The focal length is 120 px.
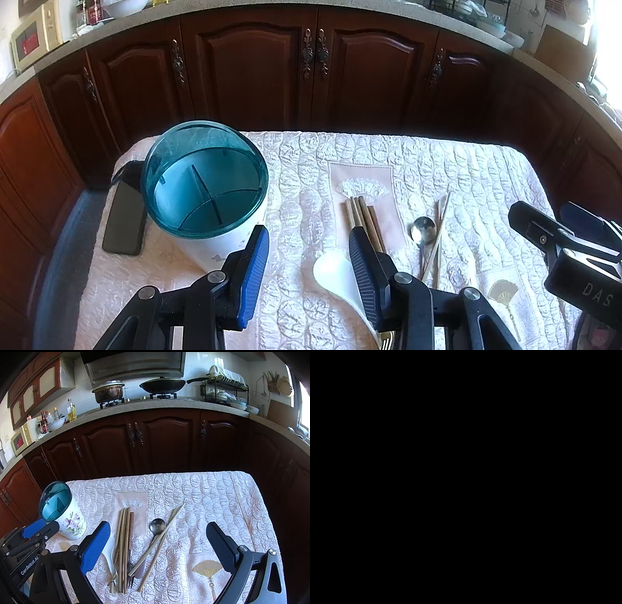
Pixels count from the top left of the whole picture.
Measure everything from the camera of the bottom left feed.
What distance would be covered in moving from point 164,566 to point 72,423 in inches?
33.50

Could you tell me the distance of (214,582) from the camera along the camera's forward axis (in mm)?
175

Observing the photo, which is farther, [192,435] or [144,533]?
[192,435]

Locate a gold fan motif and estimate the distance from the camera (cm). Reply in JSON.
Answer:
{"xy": [208, 568], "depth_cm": 20.1}

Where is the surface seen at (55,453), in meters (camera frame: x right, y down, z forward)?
(-0.779, -0.279, 0.654)

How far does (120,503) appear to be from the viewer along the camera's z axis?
358 mm

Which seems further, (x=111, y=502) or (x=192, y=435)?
(x=192, y=435)

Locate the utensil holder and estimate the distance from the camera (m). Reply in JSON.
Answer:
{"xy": [71, 523], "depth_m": 0.239}

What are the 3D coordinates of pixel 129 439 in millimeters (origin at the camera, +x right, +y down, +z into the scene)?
(-165, -308, 674)

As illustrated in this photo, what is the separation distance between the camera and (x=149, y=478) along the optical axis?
37.0 centimetres

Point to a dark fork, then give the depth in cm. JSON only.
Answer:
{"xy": [129, 568], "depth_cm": 22.0}

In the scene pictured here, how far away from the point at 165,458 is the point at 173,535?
59.3 cm

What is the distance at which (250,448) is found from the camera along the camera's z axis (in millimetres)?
612

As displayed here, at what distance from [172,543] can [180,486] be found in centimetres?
16.8

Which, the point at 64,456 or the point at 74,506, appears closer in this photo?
the point at 74,506

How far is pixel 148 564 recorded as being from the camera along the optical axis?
9.00 inches

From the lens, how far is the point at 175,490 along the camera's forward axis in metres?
0.354

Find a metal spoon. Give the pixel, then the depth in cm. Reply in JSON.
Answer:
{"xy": [157, 526], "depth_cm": 28.5}

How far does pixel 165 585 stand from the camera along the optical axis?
0.186 m

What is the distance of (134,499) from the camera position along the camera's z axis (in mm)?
358

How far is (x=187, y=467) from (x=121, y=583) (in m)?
0.787
